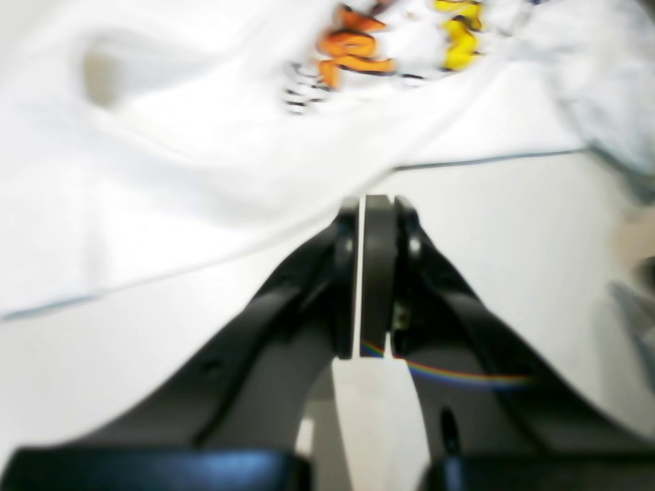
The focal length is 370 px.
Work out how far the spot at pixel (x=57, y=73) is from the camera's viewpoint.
It's 264mm away.
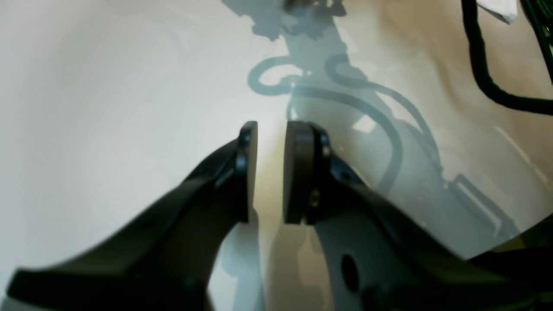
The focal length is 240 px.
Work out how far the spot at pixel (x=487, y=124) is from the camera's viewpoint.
It's 209mm away.
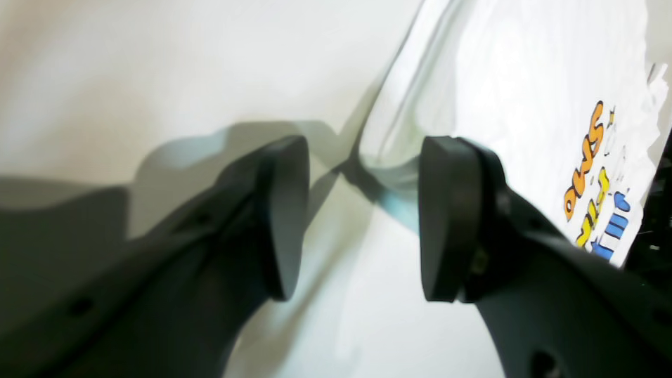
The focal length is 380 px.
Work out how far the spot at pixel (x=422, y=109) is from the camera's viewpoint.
It's 166mm away.
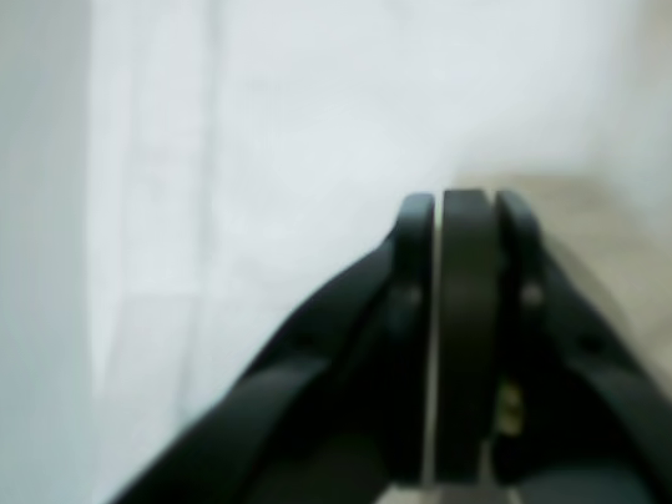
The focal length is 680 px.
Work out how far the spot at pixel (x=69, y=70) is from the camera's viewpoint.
It's 175mm away.
